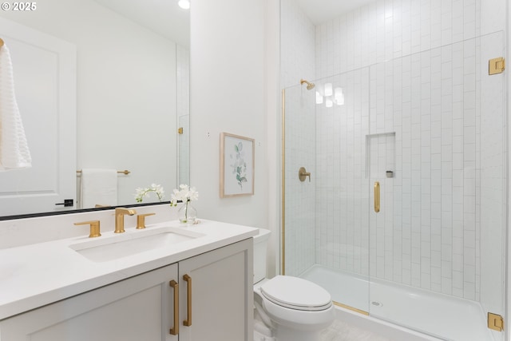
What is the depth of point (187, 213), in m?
1.350
